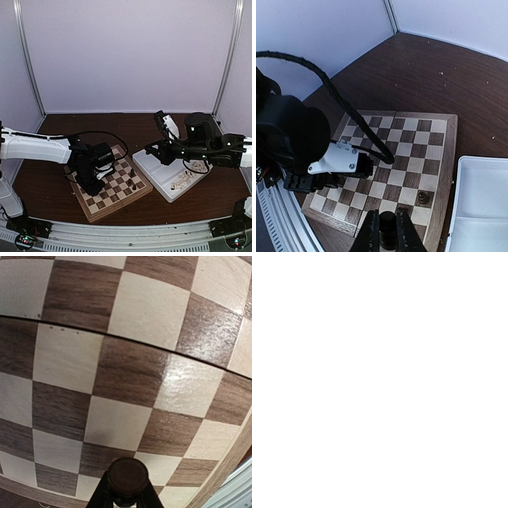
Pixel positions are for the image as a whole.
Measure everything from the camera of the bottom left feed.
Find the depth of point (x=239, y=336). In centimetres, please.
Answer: 7.5 cm
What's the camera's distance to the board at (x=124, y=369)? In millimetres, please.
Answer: 79 mm
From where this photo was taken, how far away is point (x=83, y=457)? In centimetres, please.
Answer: 9.6 cm
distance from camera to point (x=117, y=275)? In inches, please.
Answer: 2.6 in
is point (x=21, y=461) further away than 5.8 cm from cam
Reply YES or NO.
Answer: YES
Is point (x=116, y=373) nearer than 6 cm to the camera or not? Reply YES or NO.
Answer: NO
